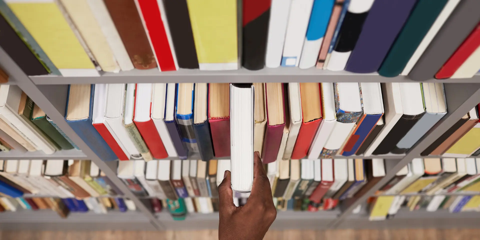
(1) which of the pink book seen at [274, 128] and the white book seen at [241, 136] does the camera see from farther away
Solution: The pink book
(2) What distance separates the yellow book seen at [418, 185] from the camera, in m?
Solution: 1.143 m
